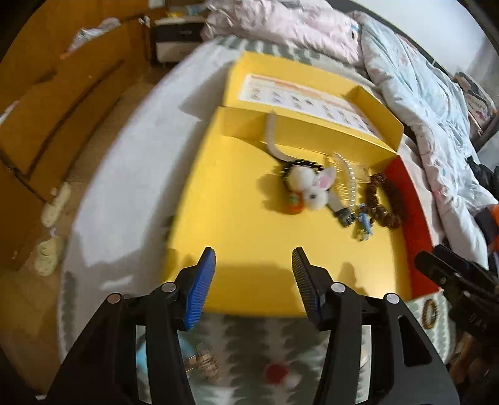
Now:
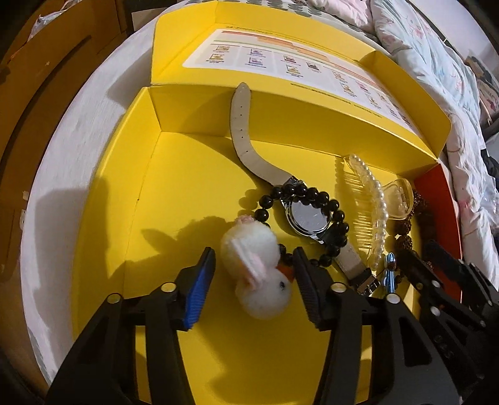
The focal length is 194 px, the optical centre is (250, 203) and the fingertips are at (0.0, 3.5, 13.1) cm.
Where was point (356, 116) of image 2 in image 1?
[336, 129]
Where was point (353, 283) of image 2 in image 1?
[337, 213]
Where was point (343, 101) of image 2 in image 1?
[327, 121]
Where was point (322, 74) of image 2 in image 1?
[314, 106]
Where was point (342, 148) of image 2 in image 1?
[327, 149]
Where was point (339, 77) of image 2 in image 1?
[325, 108]
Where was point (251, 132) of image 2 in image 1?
[275, 139]
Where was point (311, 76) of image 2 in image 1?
[307, 108]
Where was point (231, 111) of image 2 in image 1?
[265, 126]
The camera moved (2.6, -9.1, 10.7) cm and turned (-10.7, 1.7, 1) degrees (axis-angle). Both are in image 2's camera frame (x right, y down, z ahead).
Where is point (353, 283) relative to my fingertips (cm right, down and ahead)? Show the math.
In image 1: (337, 213)
Lens distortion: too large to triangulate
Depth ~ 12.8 cm
Right of the camera ~ 8.1 cm
Down from the camera ~ 6.3 cm
From the fingertips = (right, down, depth) - fingertips = (8.1, 6.3, 12.8) - (0.0, 3.5, 13.1) = (8.1, 2.8, -0.3) cm
Between the fingers? no
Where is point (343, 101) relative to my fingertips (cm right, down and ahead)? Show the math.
In image 1: (327, 121)
Lens distortion: noticeable, but triangulation still works here
Without the rotation = (327, 121) rotated by (10.7, -1.7, -1) degrees = (326, 74)
Disparity in y = 74 - 101 = -27 px
Pixels from centre = 74 - 203 = -129 px
Depth = (focal length * move down - pixels from centre * move ahead) / disparity = (194 * (-9.1) - (-129) * 10.7) / (-27) = (-1765.4 - (-1380.3)) / (-27) = -385.1 / (-27) = 14.3 cm
Right of the camera ~ 8.4 cm
Down from the camera ~ -9.2 cm
From the fingertips = (right, down, depth) - fingertips = (8.4, -9.2, 14.3) - (0.0, 3.5, 13.1) = (8.4, -12.7, 1.2) cm
Between the fingers? no
